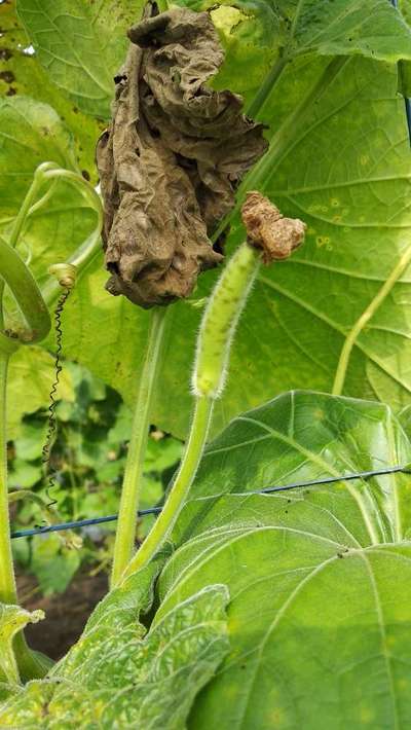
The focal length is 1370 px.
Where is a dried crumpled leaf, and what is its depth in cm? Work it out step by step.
Pixel: (171, 158)
Endpoints: (152, 304), (187, 10)
Span in the image = √((187 − 152)² + (304 − 10)²) = 296 px
Actual span ≈ 10.0 cm
Depth = focal length × actual span ÷ span in the image = 1370 × 10.0 ÷ 296 = 46.3 cm
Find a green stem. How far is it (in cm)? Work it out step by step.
Pixel: (138, 447)
Endpoints: (113, 585), (158, 307)
Span in the image = √((158 − 113)² + (585 − 307)²) = 282 px
Actual span ≈ 9.9 cm
Depth = focal length × actual span ÷ span in the image = 1370 × 9.9 ÷ 282 = 48.1 cm
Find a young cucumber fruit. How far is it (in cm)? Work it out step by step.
Pixel: (223, 321)
Endpoints: (200, 395), (246, 243)
Span in the image = √((246 − 200)² + (395 − 243)²) = 159 px
Actual span ≈ 5.0 cm
Depth = focal length × actual span ÷ span in the image = 1370 × 5.0 ÷ 159 = 43.1 cm
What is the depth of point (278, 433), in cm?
52.2
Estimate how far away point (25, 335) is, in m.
0.477
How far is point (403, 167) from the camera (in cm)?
58.0
